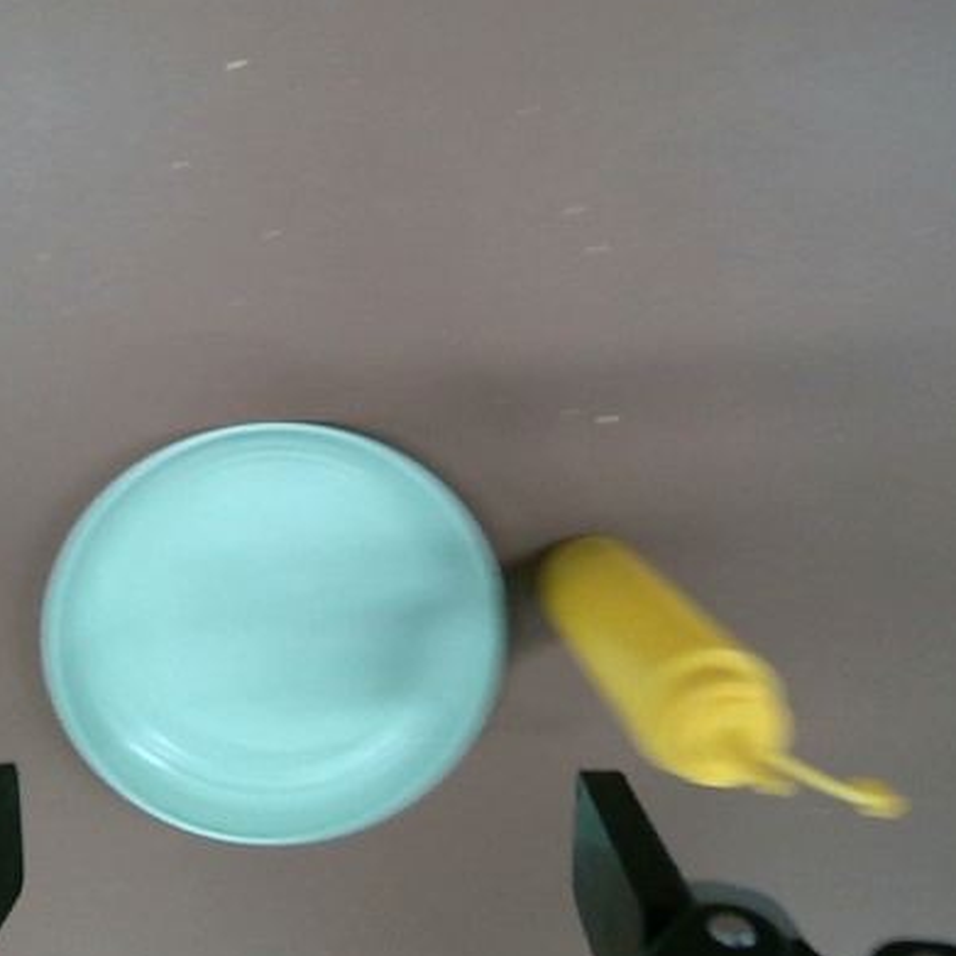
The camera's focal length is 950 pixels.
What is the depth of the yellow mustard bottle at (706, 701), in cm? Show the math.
Actual span ≈ 5.1 cm
Edges: (647, 760), (755, 653)
Span in the image = √((755 − 647)² + (760 − 653)²) = 152 px
Distance = focal length × actual span ÷ span in the image = 950 × 5.1 ÷ 152 = 31.9 cm
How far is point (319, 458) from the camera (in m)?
0.419
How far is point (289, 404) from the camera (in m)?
0.423
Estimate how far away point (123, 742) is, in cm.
43.4
